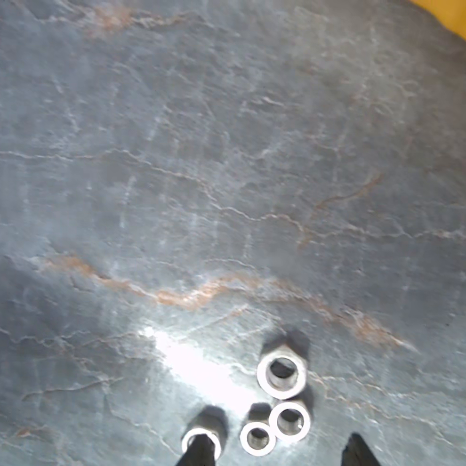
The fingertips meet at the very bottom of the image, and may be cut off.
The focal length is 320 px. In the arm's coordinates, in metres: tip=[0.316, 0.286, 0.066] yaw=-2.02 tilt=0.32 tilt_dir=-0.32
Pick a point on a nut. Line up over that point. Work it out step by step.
Nut: at (283, 365)
Where the gripper would land: (280, 376)
Gap right in the image ≈ 0.001 m
Gap up in the image ≈ 0.005 m
Image right, in the arm's axes = (cos(yaw), sin(yaw)) = (cos(-2.02), sin(-2.02)) = (-0.434, -0.901)
Image up, in the arm's axes = (-sin(yaw), cos(yaw)) = (0.901, -0.434)
Move = gap right × image right + gap up × image up = 0.001 × (-0.434, -0.901) + 0.005 × (0.901, -0.434) = (0.004, -0.003) m
Target = tip + move = (0.316, 0.286) + (0.004, -0.003) = (0.320, 0.283) m
Length of the move = √(0.004² + (-0.003)²) = 0.005 m
Lined up to begin with (within 0.02 m)? 0.005 < 0.02, so yes
